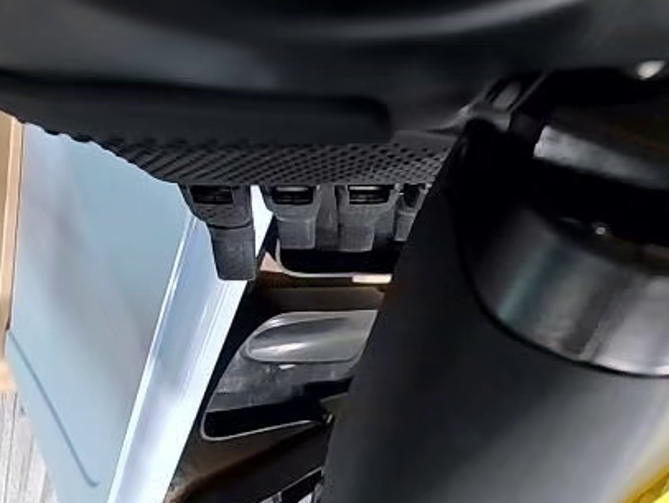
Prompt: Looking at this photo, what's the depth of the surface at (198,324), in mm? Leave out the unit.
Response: 216

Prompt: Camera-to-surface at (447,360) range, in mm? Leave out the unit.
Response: 59

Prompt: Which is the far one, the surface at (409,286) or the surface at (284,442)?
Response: surface at (284,442)

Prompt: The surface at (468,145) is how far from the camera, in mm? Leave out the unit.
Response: 58

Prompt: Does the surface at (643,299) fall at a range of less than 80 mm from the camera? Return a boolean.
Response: True

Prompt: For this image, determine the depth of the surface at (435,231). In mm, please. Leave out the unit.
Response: 60

